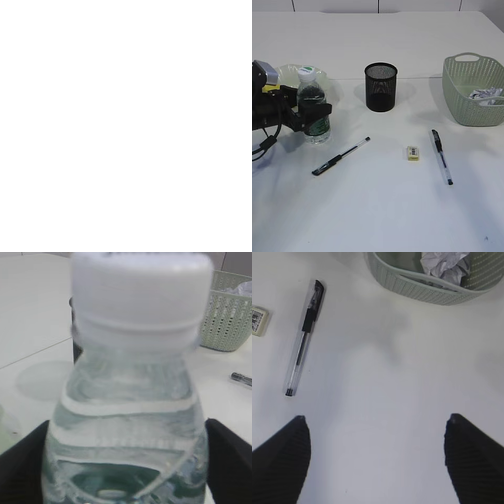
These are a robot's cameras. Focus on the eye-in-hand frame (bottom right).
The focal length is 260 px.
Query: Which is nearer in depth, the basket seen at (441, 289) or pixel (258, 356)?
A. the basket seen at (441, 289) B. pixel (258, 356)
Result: A
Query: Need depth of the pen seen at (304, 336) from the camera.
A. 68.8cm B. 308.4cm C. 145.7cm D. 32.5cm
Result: D
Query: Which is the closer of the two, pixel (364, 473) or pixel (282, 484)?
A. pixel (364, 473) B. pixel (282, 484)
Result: B
